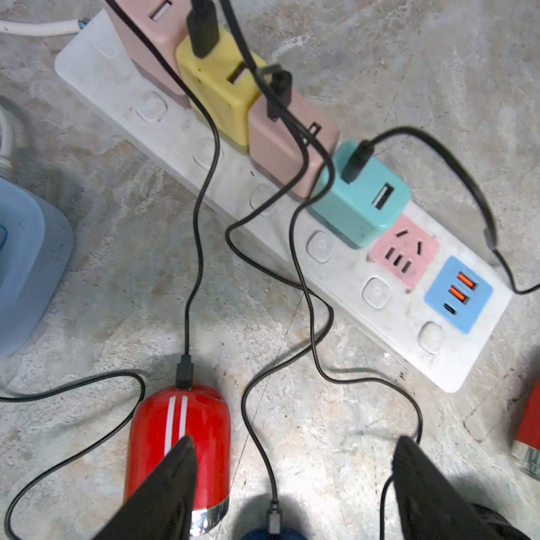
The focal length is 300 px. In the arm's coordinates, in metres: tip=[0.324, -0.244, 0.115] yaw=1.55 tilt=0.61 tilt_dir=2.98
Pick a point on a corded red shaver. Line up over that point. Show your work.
Corded red shaver: pixel (209, 430)
Where the gripper would land: (279, 378)
Error right in the image: about -0.040 m
Error up in the image: about -0.020 m
Image right, in the arm's axes = (cos(yaw), sin(yaw)) = (cos(1.55), sin(1.55)) = (0.021, 1.000)
Image up, in the arm's axes = (-sin(yaw), cos(yaw)) = (-1.000, 0.021)
Move = error right * image right + error up * image up = -0.040 * (0.021, 1.000) + (-0.020) * (-1.000, 0.021) = (0.019, -0.040) m
Goal = tip + move = (0.324, -0.244) + (0.019, -0.040) = (0.343, -0.284) m
Length of the move = sqrt(0.019^2 + (-0.040)^2) = 0.044 m
Already lined up (within 0.02 m)? 0.044 >= 0.02, so no
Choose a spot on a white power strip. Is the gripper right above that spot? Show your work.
White power strip: pixel (452, 360)
Where the gripper would land: (279, 378)
Error right in the image: about 0.102 m
Error up in the image: about 0.013 m
Image right, in the arm's axes = (cos(yaw), sin(yaw)) = (cos(1.55), sin(1.55)) = (0.021, 1.000)
Image up, in the arm's axes = (-sin(yaw), cos(yaw)) = (-1.000, 0.021)
Move = error right * image right + error up * image up = 0.102 * (0.021, 1.000) + 0.013 * (-1.000, 0.021) = (-0.011, 0.102) m
Goal = tip + move = (0.324, -0.244) + (-0.011, 0.102) = (0.313, -0.142) m
Length of the move = sqrt((-0.011)^2 + 0.102^2) = 0.103 m
Lined up (within 0.02 m)? 0.103 >= 0.02, so no
